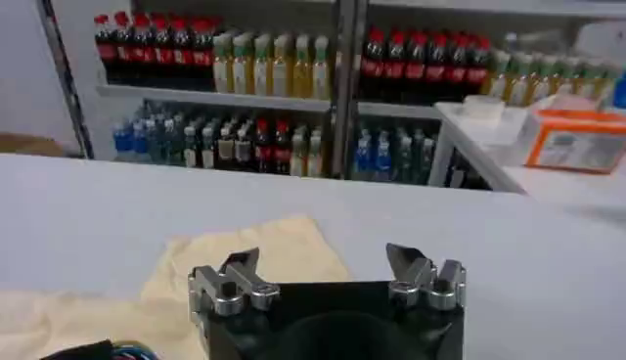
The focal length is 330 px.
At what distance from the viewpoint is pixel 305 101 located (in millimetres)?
1166

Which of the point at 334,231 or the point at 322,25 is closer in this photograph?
the point at 334,231

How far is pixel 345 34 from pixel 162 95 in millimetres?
701

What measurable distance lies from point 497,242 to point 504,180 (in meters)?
0.23

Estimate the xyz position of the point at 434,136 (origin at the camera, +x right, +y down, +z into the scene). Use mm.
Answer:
(478, -202, 1313)

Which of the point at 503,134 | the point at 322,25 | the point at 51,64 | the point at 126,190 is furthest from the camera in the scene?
the point at 51,64

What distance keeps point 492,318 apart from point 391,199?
0.20 m

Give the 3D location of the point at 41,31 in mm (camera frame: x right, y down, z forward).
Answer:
(-1482, -829, 1728)

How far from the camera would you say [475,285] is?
310mm

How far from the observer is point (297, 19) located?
1.35 metres

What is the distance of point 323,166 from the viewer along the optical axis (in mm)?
1313

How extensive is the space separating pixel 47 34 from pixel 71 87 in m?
0.96

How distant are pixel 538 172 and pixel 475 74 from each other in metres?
0.68

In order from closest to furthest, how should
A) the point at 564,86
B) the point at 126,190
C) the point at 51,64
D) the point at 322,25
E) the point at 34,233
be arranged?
the point at 34,233
the point at 126,190
the point at 564,86
the point at 322,25
the point at 51,64

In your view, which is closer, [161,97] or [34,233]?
[34,233]

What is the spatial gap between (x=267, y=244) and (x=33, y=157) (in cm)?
41.8

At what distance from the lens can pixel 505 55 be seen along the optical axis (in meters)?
1.09

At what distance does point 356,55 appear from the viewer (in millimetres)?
1029

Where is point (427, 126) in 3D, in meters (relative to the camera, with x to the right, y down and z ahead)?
(0.459, -0.246, 1.339)

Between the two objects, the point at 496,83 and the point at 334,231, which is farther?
the point at 496,83

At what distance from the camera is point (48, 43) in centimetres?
175.0

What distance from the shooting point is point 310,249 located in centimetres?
34.2

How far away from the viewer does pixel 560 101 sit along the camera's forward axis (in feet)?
1.97
